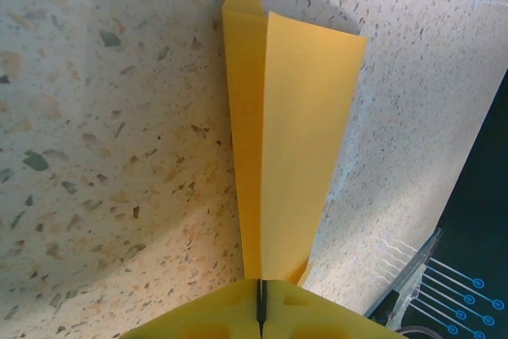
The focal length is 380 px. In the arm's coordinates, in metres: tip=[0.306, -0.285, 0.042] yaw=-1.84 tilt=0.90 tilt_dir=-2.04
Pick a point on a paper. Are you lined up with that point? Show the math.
Paper: at (292, 70)
Spot straight below the gripper: (177, 237)
Gap right in the picture ≈ 0.044 m
Gap up in the picture ≈ 0.038 m
Picture right, in the arm's axes = (cos(yaw), sin(yaw)) = (cos(-1.84), sin(-1.84)) = (-0.266, -0.964)
Picture up, in the arm's axes = (-sin(yaw), cos(yaw)) = (0.964, -0.266)
Move = gap right × picture right + gap up × picture up = 0.044 × (-0.266, -0.964) + 0.038 × (0.964, -0.266) = (0.025, -0.053) m
Goal = tip + move = (0.306, -0.285) + (0.025, -0.053) = (0.331, -0.338) m
Length of the move = √(0.025² + (-0.053)²) = 0.059 m
Lined up (within 0.02 m)? 0.059 ≥ 0.02, so no
